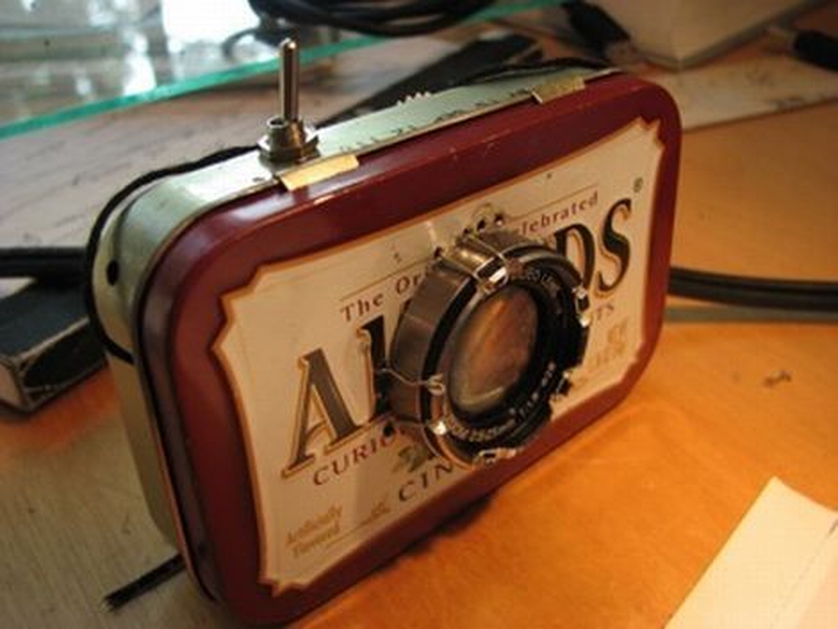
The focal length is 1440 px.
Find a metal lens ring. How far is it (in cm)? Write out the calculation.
Position in the image: (487, 346)
Endpoints: (441, 453), (532, 241)
Size in pixels = √((532 − 441)² + (453 − 241)²) = 231 px
Physical size ≈ 3.8 cm
Distance from the camera = focal length × physical size ÷ size in pixels = 1440 × 3.8 ÷ 231 = 23.7 cm
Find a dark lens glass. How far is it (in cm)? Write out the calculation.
Position in the image: (492, 350)
Endpoints: (464, 410), (523, 289)
Size in pixels = √((523 − 464)² + (410 − 289)²) = 135 px
Physical size ≈ 2.2 cm
Distance from the camera = focal length × physical size ÷ size in pixels = 1440 × 2.2 ÷ 135 = 23.5 cm
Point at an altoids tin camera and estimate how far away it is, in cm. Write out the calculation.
Position in the image: (380, 316)
Endpoints: (145, 476), (674, 118)
Size in pixels = √((674 − 145)² + (476 − 118)²) = 639 px
Physical size ≈ 10.0 cm
Distance from the camera = focal length × physical size ÷ size in pixels = 1440 × 10.0 ÷ 639 = 22.5 cm
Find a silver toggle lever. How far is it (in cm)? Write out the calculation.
Position in the image: (289, 120)
Endpoints: (287, 161), (289, 40)
Size in pixels = √((289 − 287)² + (161 − 40)²) = 121 px
Physical size ≈ 1.8 cm
Distance from the camera = focal length × physical size ÷ size in pixels = 1440 × 1.8 ÷ 121 = 21.4 cm
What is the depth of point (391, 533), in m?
0.245
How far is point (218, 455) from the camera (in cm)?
21.3
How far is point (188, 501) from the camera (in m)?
0.216
